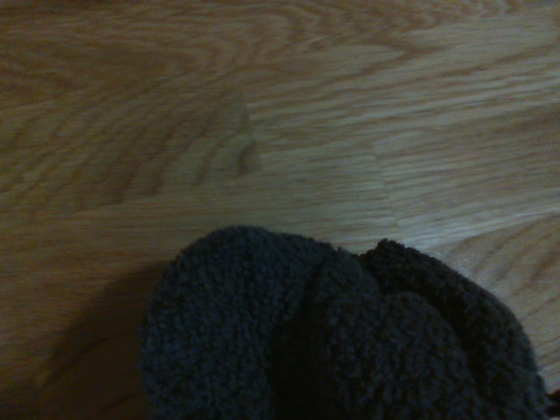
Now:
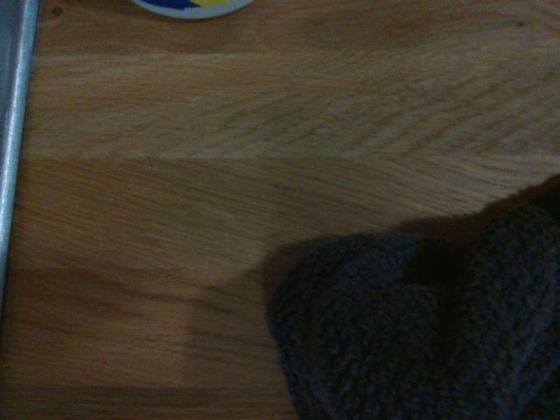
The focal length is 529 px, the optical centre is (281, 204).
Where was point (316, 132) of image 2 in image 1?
out of view
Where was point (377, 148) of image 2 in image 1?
out of view
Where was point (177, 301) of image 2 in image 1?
out of view
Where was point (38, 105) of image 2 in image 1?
out of view
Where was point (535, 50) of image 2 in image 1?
[3, 111]
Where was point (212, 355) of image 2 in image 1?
out of view
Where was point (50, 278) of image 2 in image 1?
out of view
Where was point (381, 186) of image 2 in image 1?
out of view
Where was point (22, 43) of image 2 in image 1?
out of view
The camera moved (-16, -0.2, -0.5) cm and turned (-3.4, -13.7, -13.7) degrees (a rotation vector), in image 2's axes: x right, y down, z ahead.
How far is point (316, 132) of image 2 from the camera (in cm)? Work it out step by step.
Same point in image 1: out of view, so can't triangulate
Depth ≈ 24.1 cm
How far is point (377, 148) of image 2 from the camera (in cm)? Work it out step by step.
Same point in image 1: out of view, so can't triangulate
Depth ≈ 23.8 cm
